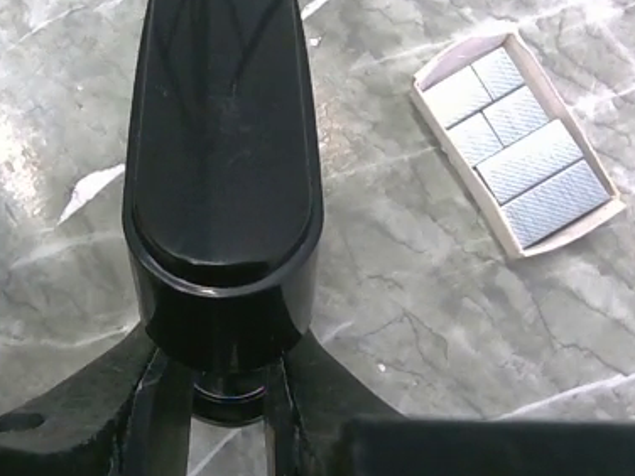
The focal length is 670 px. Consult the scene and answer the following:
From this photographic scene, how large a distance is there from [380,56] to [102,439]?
6.09 inches

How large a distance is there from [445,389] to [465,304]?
0.024 meters

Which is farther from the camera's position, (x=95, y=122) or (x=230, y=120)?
(x=95, y=122)

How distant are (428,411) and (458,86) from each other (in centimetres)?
9.0

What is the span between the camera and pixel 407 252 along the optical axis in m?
0.192

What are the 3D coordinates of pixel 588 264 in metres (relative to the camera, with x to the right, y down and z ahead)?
(0.075, 0.007, 0.192)

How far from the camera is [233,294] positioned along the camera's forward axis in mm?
85

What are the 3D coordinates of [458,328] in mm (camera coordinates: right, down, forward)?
(39, 25, 190)

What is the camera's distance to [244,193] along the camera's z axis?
90mm

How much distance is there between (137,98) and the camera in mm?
97

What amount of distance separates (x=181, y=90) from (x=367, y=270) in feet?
0.341

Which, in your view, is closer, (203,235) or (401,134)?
(203,235)

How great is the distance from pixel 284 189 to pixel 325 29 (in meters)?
0.118

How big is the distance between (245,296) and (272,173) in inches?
0.71

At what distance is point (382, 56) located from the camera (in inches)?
7.69

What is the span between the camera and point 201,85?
9.9cm

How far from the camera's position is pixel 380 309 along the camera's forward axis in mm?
190

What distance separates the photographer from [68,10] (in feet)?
0.640

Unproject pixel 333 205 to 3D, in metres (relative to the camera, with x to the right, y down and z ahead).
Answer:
(0.004, -0.010, 0.192)

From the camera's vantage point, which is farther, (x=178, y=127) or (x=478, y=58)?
(x=478, y=58)

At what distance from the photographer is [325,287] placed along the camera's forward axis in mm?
190
